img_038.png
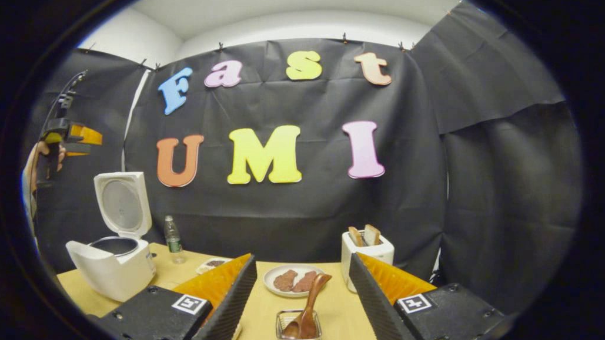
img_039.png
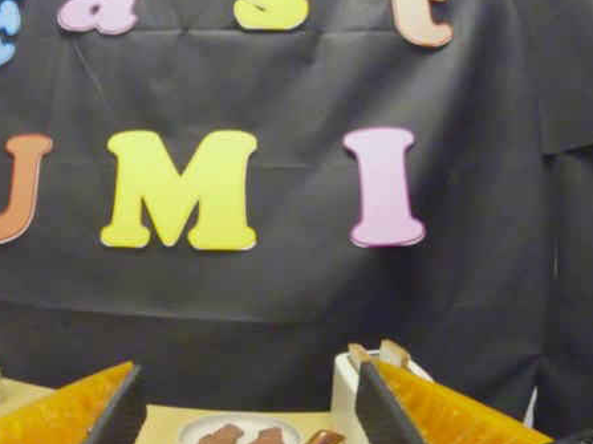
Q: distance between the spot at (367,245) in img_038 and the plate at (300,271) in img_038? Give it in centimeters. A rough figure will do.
About 26 cm
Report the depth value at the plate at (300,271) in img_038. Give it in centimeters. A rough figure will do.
About 58 cm
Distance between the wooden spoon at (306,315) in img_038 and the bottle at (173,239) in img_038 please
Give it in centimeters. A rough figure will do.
About 61 cm
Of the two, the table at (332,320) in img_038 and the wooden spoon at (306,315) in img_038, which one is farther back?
The table
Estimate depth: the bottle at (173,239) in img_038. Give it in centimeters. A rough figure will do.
About 57 cm
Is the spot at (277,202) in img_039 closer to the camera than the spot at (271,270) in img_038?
No
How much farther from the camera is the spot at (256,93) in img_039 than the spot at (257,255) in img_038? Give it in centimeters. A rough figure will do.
19 cm
